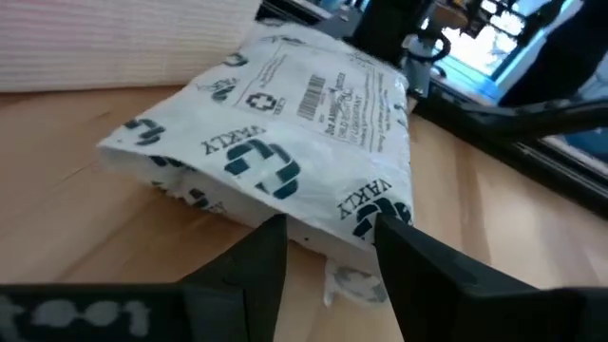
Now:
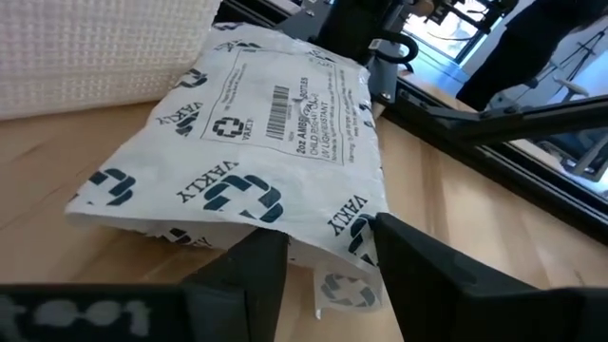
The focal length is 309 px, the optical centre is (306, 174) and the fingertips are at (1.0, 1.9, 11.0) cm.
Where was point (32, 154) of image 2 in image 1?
[101, 119]
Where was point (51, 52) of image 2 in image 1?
[122, 28]
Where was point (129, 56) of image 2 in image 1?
[184, 36]
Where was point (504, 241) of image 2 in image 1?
[548, 243]
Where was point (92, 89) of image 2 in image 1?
[152, 66]
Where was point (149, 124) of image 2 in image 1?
[187, 89]
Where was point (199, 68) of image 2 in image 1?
[242, 53]
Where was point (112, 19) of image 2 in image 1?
[172, 2]
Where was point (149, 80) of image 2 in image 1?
[199, 61]
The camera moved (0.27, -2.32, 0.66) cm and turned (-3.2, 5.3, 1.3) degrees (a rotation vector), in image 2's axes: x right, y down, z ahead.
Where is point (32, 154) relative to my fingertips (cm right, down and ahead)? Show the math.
In image 1: (101, 119)
Lens distortion: small
Without the rotation = (101, 119) rotated by (3.2, -5.3, -1.3) degrees = (53, 102)
Parallax in y = 102 − 154 = -52 px
Pixels from centre = 102 − 174 = -72 px
Depth = (focal length × move down − pixels from centre × move ahead) ÷ parallax = (309 × (-2.32) − (-72) × 0.66) ÷ (-52) = (-716.88 − (-47.52)) ÷ (-52) = -669.36 ÷ (-52) = 12.9 cm
Right of the camera ≈ -11.6 cm
Down from the camera ≈ -0.8 cm
Offset = (right, down, depth) − fingertips = (-11.6, -0.8, 12.9) − (1.0, 1.9, 11.0) = (-12.6, -2.7, 1.9) cm
If I closed now, would that point be between the fingertips? no
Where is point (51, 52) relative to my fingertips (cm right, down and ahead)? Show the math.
In image 1: (122, 28)
Lens distortion: small
Without the rotation = (122, 28) rotated by (3.2, -5.3, -1.3) degrees = (71, 1)
Parallax in y = 1 − 52 = -51 px
Pixels from centre = 1 − 174 = -173 px
Depth = (focal length × move down − pixels from centre × move ahead) ÷ parallax = (309 × (-2.32) − (-173) × 0.66) ÷ (-51) = (-716.88 − (-114.18)) ÷ (-51) = -602.7 ÷ (-51) = 11.8 cm
Right of the camera ≈ -9.9 cm
Down from the camera ≈ -4.7 cm
Offset = (right, down, depth) − fingertips = (-9.9, -4.7, 11.8) − (1.0, 1.9, 11.0) = (-10.9, -6.6, 0.8) cm
If I closed now, would that point be between the fingertips? no
